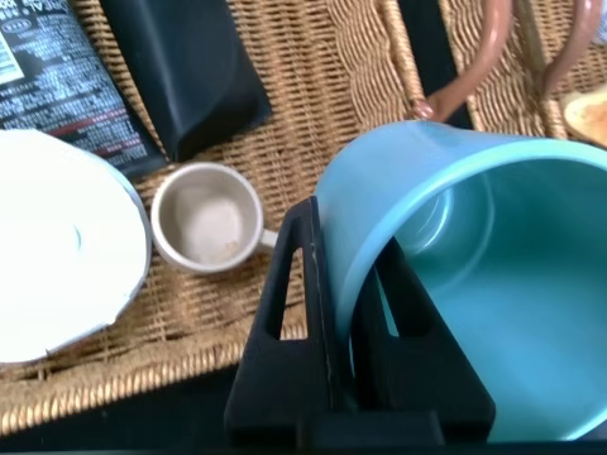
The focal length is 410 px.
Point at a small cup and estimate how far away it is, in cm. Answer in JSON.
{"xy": [202, 218], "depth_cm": 23.3}
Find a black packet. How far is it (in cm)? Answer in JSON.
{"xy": [49, 76], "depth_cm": 20.2}
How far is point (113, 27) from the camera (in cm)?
22.4
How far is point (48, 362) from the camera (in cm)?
21.1
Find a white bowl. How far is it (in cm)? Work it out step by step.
Position in the image: (19, 247)
Endpoints: (25, 129), (25, 362)
Apparent size = 362 − 129 = 233 px
Physical size ≈ 10.1 cm
Distance from the camera = focal length × physical size / apparent size = 410 × 10.1 / 233 = 17.8 cm
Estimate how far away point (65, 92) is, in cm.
20.7
